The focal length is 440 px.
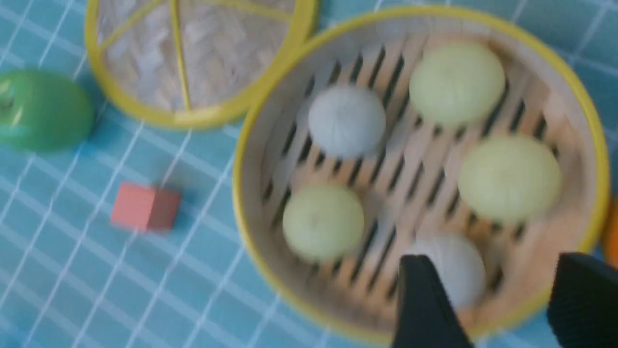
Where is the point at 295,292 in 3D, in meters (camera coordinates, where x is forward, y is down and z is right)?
(0.295, 0.075, -0.016)

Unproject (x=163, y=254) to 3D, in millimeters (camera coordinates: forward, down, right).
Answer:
(402, 66, -142)

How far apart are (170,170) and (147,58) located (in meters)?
0.10

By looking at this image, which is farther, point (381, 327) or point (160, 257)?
point (160, 257)

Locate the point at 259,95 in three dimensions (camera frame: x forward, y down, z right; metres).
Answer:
(0.316, -0.062, -0.042)

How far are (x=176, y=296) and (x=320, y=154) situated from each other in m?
0.19

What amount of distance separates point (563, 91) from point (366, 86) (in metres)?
0.12

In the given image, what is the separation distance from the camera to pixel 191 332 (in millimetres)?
387

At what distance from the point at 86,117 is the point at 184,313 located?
0.646ft

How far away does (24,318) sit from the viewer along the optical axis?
1.499ft

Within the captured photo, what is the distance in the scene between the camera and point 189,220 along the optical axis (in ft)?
1.29

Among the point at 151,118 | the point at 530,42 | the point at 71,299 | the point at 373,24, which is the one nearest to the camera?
the point at 530,42

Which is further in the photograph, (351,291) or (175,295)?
(175,295)

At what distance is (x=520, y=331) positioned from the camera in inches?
11.75

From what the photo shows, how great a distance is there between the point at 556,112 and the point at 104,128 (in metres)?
0.39

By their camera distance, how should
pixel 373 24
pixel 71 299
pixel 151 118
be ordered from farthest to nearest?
pixel 71 299 → pixel 151 118 → pixel 373 24

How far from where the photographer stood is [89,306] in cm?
42.8

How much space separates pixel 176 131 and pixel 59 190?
0.15 m

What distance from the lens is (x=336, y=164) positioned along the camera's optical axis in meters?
0.32

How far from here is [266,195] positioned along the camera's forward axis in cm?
33.5

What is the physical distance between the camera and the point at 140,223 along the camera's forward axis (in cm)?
36.1

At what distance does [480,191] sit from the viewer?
10.12 inches

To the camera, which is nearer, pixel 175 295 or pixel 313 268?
pixel 313 268
